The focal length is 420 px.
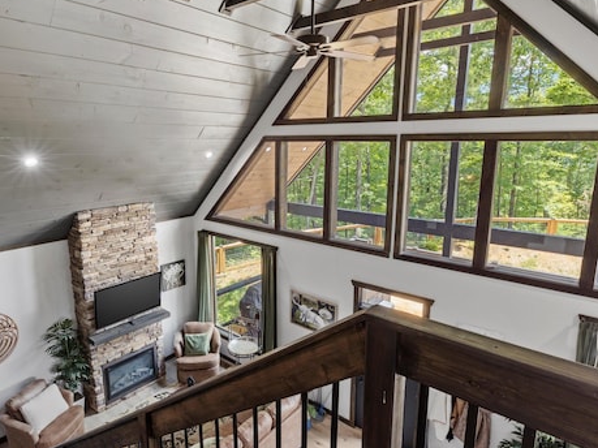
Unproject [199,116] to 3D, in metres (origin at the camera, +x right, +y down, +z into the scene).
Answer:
(-1.23, -1.32, 5.04)

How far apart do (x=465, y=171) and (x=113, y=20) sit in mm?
3743

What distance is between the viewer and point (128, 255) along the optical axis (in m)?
6.26

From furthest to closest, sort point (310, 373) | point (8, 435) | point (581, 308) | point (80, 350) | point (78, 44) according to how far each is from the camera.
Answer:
1. point (80, 350)
2. point (8, 435)
3. point (581, 308)
4. point (78, 44)
5. point (310, 373)

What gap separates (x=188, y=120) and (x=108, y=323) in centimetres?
327

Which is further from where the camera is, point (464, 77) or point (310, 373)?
point (464, 77)

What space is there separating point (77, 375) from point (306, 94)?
5.07 m

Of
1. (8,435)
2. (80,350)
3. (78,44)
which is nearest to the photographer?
(78,44)

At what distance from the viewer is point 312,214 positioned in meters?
6.04

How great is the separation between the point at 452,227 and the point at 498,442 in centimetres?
236

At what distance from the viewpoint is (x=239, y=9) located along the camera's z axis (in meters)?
3.95

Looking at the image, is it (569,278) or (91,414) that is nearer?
(569,278)

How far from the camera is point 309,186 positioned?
6011 millimetres

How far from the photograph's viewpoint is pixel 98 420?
19.5 ft

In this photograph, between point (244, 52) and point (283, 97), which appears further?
point (283, 97)

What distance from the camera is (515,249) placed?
4.54m

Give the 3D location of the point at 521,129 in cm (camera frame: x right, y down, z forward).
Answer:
(215, -92, 420)

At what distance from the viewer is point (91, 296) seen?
5822 mm

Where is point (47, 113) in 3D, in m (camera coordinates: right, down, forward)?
(-2.32, -1.02, 3.69)

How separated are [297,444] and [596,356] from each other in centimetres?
344

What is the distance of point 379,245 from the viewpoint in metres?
5.38

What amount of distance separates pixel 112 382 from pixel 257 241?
10.1 feet

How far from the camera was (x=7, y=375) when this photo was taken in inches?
210
